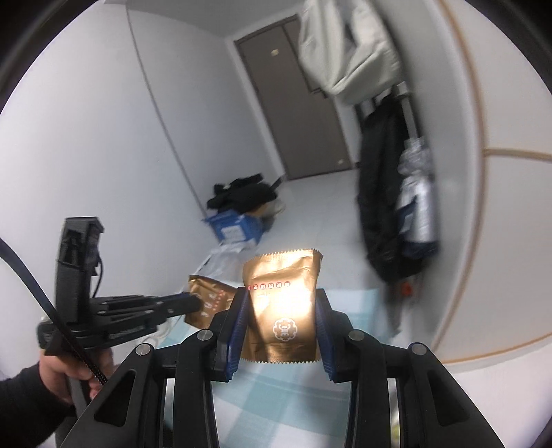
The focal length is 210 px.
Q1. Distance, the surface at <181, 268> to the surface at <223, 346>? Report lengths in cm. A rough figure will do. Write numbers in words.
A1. one hundred thirty-two centimetres

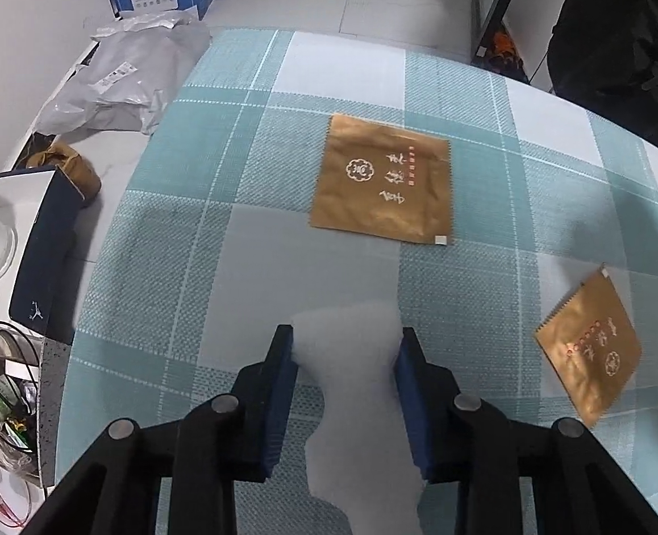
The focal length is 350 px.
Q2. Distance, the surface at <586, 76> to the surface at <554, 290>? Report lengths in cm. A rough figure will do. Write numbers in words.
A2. forty-one centimetres

